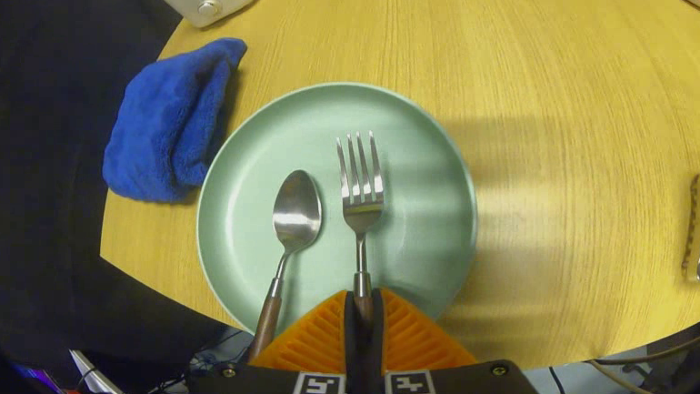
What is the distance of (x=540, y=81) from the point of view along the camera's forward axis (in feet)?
0.575

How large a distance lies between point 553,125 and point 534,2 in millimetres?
176

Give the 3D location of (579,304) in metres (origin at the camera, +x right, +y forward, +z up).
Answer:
(0.142, 0.135, -0.082)

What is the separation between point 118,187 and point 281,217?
0.212 metres

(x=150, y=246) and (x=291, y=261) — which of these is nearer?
(x=291, y=261)

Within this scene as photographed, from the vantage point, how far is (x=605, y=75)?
15.5cm

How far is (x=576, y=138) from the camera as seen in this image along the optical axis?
158 millimetres

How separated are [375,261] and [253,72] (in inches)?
9.79

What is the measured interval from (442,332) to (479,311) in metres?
0.074

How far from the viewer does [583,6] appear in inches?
6.82

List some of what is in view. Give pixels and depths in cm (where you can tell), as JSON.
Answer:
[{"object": "plate", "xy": [432, 238], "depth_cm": 17.2}, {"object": "fork", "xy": [360, 190]}, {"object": "round wooden desk", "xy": [550, 111], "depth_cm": 16.8}]

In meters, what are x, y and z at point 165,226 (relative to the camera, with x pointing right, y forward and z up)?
(-0.193, 0.269, -0.038)

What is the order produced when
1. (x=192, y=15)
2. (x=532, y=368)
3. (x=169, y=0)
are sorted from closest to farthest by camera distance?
1. (x=532, y=368)
2. (x=169, y=0)
3. (x=192, y=15)

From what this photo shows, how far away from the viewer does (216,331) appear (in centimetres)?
95.6

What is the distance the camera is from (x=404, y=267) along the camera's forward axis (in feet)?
0.578

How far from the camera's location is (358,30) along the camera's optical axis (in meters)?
0.247

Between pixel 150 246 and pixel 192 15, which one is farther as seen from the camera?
pixel 192 15

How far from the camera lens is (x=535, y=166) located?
0.165m
